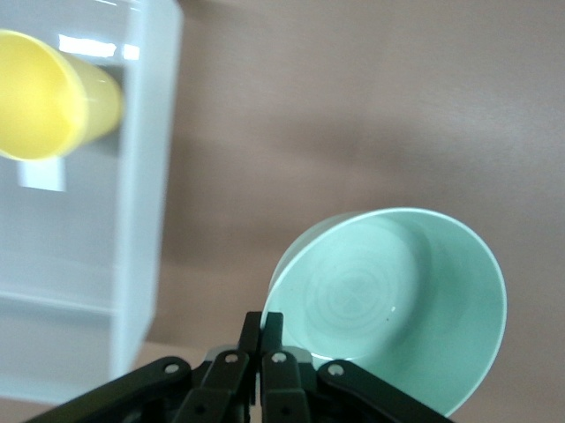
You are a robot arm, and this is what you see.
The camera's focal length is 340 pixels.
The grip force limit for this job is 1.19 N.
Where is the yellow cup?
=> The yellow cup is in the clear bin.
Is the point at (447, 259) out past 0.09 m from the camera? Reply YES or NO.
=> YES
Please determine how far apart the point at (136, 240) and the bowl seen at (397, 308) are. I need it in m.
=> About 0.184 m apart.
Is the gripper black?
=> Yes, it's black.
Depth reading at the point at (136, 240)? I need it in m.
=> Around 0.246 m.
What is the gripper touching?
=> The gripper is at the rim of a mint green cup.
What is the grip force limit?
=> 1.19 N
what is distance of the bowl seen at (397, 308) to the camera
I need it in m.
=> 0.207 m.
